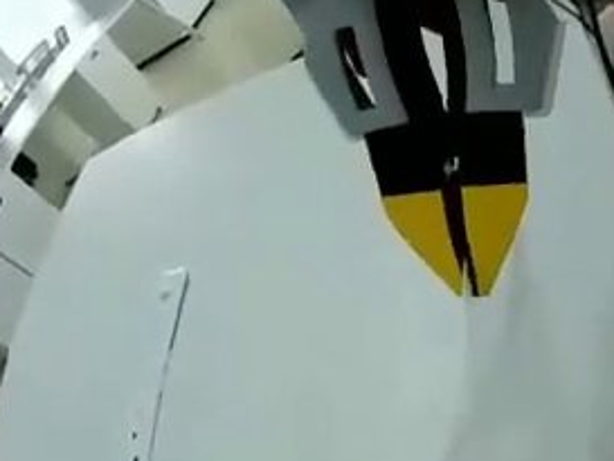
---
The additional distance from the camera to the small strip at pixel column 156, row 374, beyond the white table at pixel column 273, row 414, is 129 mm.
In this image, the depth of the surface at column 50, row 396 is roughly 708 mm.
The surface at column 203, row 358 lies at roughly 551 mm from the camera.
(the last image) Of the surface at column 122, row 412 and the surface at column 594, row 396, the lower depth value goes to the surface at column 594, row 396.
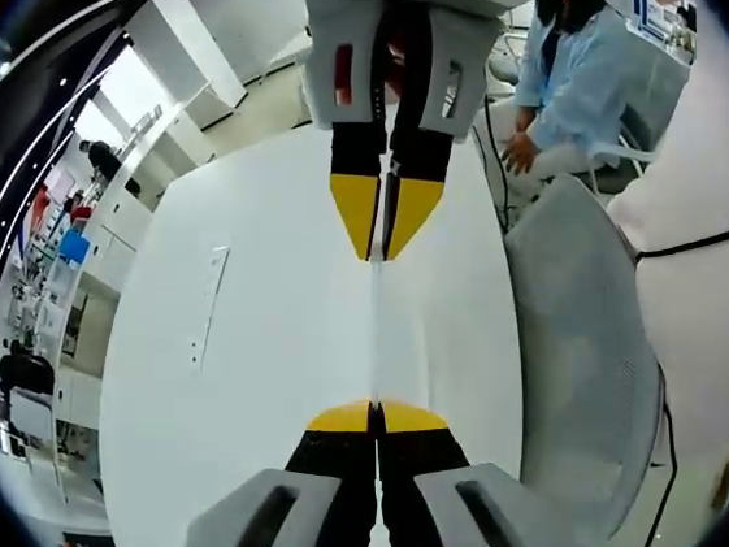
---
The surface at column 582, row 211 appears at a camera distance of 248 mm.
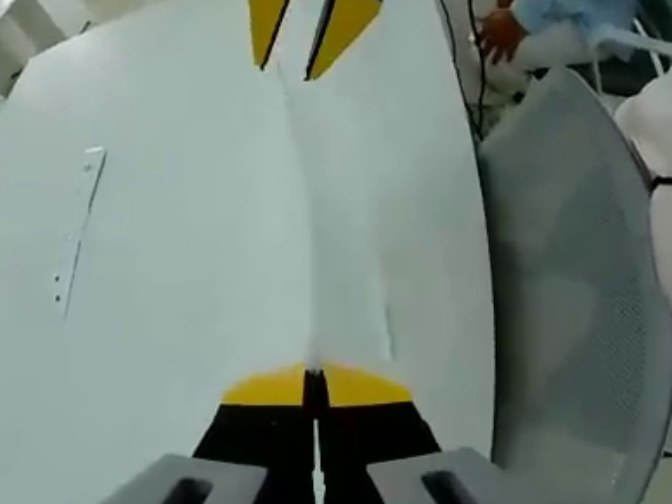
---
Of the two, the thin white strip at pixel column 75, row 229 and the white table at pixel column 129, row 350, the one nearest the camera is the white table.
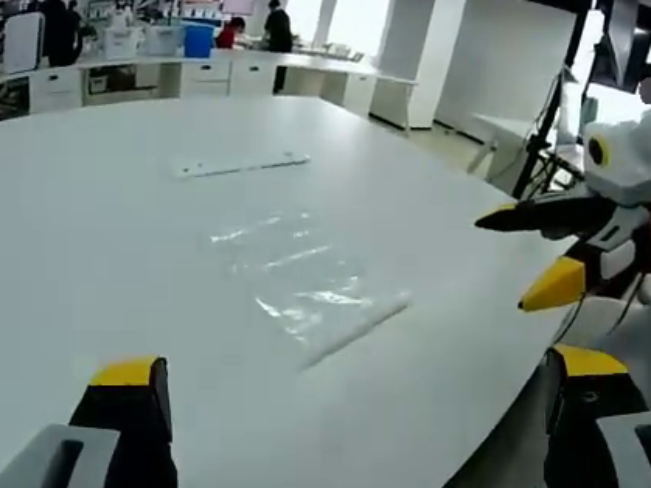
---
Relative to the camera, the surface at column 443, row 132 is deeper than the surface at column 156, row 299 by 4163 mm.
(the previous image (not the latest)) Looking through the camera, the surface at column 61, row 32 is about 1854 mm away.
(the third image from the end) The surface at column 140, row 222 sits 1815 mm from the camera.
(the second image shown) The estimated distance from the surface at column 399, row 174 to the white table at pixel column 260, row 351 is 422 mm.
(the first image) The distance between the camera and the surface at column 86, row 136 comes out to 3084 mm.
